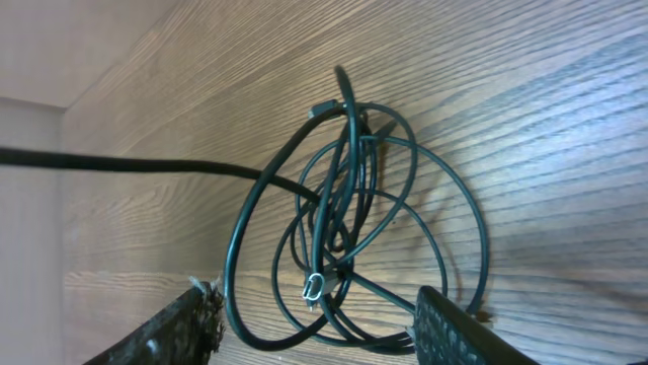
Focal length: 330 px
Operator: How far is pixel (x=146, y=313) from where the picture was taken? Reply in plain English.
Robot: The distance between the lens and pixel (x=146, y=313) is 497 mm.
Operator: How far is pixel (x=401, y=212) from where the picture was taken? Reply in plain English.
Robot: The distance between the lens and pixel (x=401, y=212) is 249 mm.
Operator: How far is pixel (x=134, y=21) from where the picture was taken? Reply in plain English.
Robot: The distance between the lens and pixel (x=134, y=21) is 500 mm.
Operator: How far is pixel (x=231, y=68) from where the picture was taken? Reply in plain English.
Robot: The distance between the lens and pixel (x=231, y=68) is 384 mm.
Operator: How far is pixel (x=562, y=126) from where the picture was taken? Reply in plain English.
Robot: The distance between the lens and pixel (x=562, y=126) is 189 mm.
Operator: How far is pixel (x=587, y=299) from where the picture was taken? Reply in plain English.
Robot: The distance between the lens and pixel (x=587, y=299) is 180 mm.
